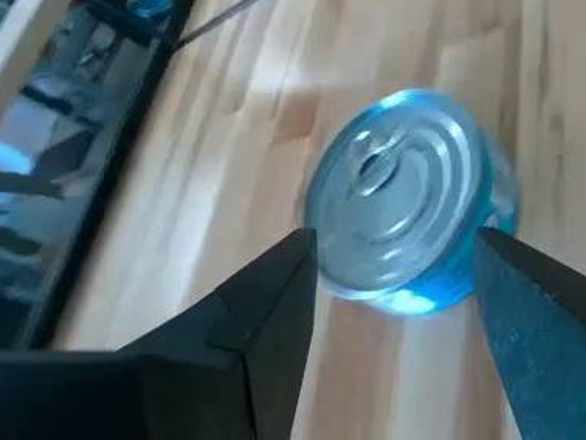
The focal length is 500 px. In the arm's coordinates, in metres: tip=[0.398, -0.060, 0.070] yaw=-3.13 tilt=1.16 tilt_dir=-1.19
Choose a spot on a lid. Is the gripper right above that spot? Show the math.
Lid: pixel (391, 206)
Where the gripper would land: (550, 347)
Offset right in the picture ≈ -0.035 m
Offset up in the picture ≈ 0.051 m
Picture right, in the arm's axes = (cos(yaw), sin(yaw)) = (cos(-3.13), sin(-3.13)) = (-1.000, -0.012)
Picture up, in the arm's axes = (-sin(yaw), cos(yaw)) = (0.012, -1.000)
Move = offset right × picture right + offset up × picture up = -0.035 × (-1.000, -0.012) + 0.051 × (0.012, -1.000) = (0.036, -0.051) m
Goal = tip + move = (0.398, -0.060) + (0.036, -0.051) = (0.434, -0.111) m
Distance to move = √(0.036² + (-0.051)²) = 0.062 m
Lined up (within 0.02 m)? 0.062 ≥ 0.02, so no
